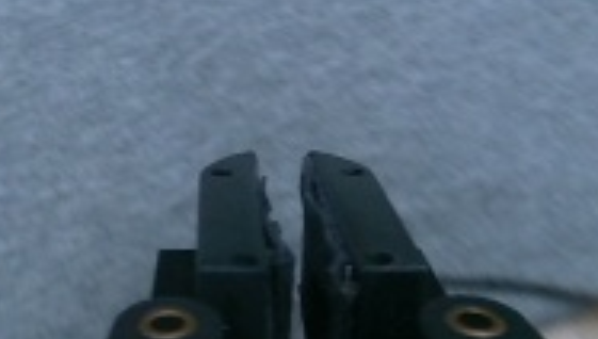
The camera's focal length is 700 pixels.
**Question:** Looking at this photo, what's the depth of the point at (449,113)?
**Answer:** approximately 17.3 cm

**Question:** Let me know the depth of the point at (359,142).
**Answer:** approximately 16.9 cm

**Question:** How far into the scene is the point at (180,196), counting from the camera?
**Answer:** approximately 16.3 cm

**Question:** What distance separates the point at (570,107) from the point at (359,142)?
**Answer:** approximately 5.3 cm

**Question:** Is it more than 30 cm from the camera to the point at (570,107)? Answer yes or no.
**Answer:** no

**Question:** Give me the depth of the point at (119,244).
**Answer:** approximately 15.7 cm

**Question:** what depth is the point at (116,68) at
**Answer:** approximately 17.8 cm

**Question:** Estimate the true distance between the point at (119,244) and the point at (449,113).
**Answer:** approximately 8.5 cm

